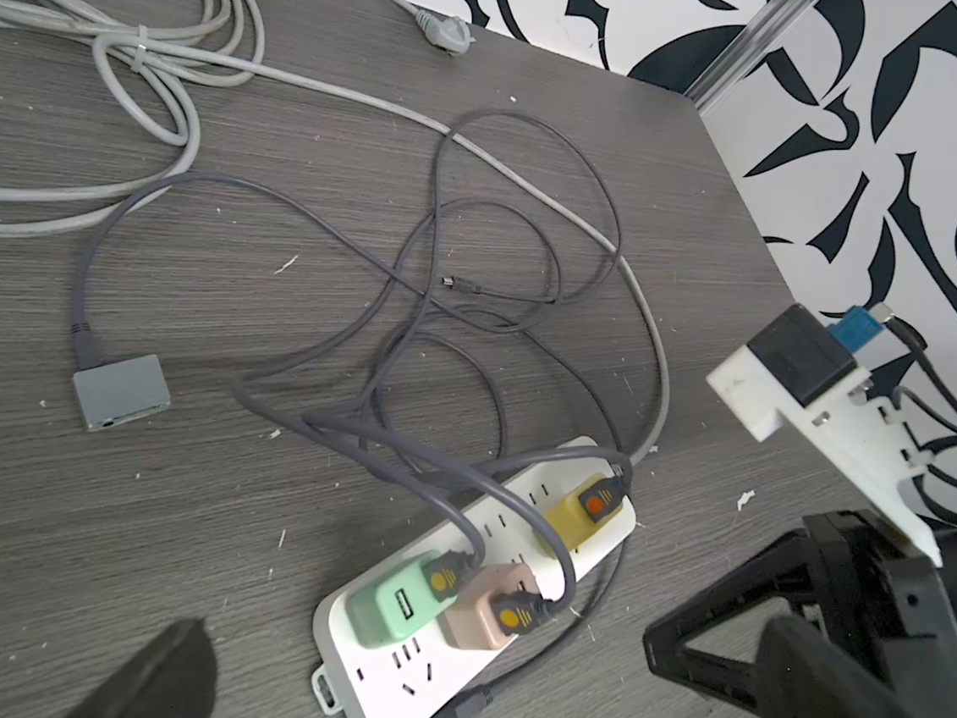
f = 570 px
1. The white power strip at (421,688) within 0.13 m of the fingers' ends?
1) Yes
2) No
2
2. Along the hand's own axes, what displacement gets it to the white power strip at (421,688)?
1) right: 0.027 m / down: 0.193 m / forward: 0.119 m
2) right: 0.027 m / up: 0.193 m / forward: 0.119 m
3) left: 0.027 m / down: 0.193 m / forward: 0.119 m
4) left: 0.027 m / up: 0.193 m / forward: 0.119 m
3
